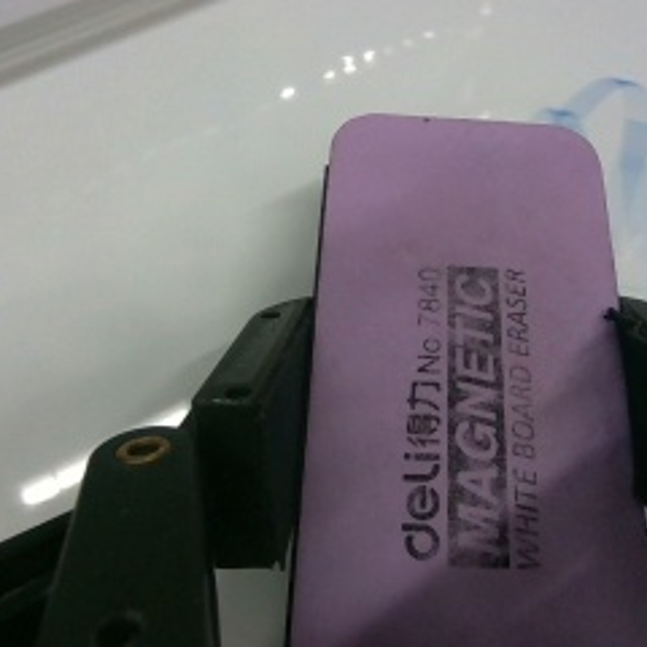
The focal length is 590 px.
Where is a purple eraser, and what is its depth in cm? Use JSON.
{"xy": [473, 545], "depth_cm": 7.6}
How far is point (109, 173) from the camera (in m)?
0.137
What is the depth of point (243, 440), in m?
0.067
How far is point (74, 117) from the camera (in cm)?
14.2
